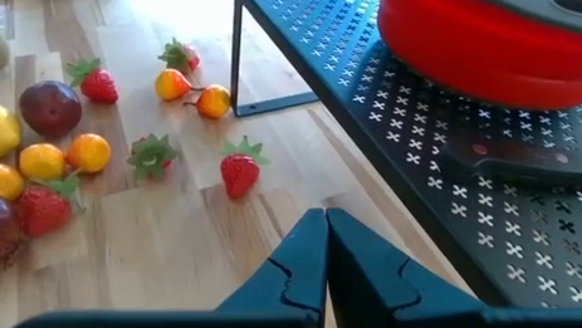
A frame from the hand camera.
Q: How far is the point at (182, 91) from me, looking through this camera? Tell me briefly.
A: Somewhere near 16.0 in.
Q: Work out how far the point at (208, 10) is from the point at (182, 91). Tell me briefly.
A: Somewhere around 8.2 in.
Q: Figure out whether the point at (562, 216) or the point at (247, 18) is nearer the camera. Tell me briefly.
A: Looks like the point at (562, 216).
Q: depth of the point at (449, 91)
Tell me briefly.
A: Approximately 8.9 in.
